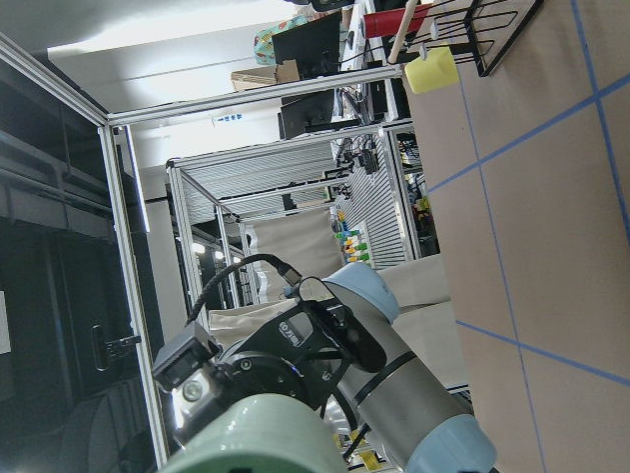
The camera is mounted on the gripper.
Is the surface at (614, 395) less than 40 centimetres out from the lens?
nope
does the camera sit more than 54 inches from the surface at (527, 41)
nope
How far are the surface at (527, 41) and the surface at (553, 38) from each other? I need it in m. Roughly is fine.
They're about 0.07 metres apart.
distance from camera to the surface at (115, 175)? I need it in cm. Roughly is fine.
It's about 146 centimetres away.
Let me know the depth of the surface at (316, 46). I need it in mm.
About 2215 millimetres from the camera.
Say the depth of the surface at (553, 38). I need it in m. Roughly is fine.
Roughly 0.67 metres.
